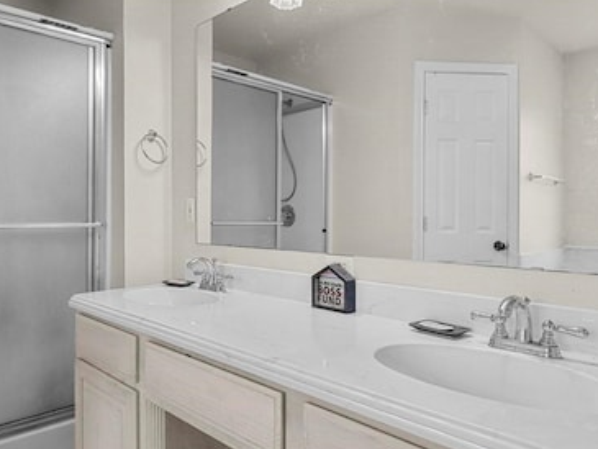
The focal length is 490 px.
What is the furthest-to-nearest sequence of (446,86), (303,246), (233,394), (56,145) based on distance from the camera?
(56,145) > (303,246) > (446,86) > (233,394)

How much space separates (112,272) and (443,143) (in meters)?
1.62

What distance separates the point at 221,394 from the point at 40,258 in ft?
4.76

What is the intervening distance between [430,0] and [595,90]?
1.66 ft

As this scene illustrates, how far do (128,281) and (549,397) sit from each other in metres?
1.70

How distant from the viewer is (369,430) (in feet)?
2.81

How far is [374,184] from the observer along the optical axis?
151 centimetres

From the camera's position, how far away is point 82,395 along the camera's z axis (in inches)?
66.0

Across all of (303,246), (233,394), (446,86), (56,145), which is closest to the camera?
(233,394)

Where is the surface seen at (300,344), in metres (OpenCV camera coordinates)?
(0.00, 0.27, 1.11)

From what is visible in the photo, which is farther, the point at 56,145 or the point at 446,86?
the point at 56,145

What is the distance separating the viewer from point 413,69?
1.42m

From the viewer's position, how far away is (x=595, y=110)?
1.16m

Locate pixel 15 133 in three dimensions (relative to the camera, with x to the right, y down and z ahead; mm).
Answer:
(-1250, -399, 2018)

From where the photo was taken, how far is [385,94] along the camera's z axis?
1.48 meters

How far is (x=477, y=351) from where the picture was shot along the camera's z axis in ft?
3.71

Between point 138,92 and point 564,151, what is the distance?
1.73m

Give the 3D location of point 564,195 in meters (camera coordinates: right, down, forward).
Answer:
(0.62, -0.07, 1.21)

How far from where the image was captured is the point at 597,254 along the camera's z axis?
115cm

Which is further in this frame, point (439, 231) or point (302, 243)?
point (302, 243)

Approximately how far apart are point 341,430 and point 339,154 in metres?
0.94

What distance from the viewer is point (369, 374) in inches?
36.3

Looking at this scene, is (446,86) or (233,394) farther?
(446,86)
